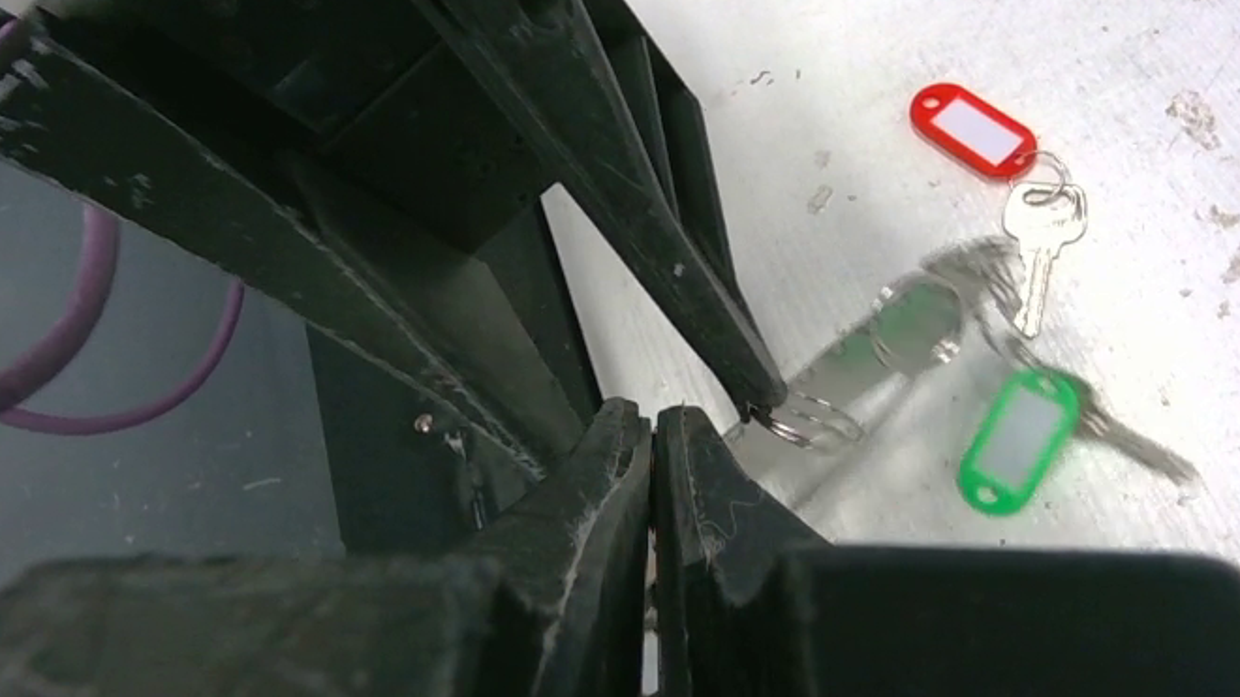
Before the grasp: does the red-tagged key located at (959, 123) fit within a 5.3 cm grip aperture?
Yes.
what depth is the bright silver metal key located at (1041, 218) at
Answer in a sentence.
The range from the camera to the bright silver metal key located at (1041, 218) is 27.1 cm.
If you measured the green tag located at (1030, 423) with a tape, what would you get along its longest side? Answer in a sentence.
Lengthwise, the green tag located at (1030, 423) comes in at around 4.8 cm.
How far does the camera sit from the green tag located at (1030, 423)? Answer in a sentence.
The green tag located at (1030, 423) is at a depth of 25.3 cm.
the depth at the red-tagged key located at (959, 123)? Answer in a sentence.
The estimated depth of the red-tagged key located at (959, 123) from the camera is 28.9 cm.
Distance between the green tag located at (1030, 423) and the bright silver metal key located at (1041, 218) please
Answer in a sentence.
The real-world distance between the green tag located at (1030, 423) and the bright silver metal key located at (1041, 218) is approximately 6.9 cm.
